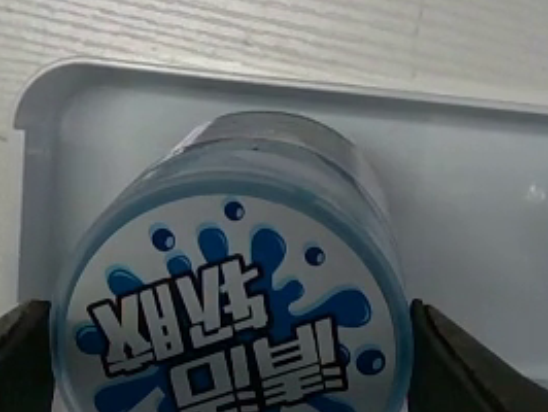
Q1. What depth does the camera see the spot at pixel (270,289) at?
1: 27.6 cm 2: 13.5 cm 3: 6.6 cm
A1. 2

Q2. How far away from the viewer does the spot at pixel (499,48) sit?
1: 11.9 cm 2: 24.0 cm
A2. 2

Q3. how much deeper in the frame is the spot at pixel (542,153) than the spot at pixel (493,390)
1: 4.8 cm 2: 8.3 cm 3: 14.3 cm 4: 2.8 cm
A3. 3

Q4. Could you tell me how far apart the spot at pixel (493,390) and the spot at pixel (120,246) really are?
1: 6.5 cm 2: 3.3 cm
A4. 1

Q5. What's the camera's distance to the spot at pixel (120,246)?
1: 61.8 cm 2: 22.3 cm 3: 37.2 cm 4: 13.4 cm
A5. 4

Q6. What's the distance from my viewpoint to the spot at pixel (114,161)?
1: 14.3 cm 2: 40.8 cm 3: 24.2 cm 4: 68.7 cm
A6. 3

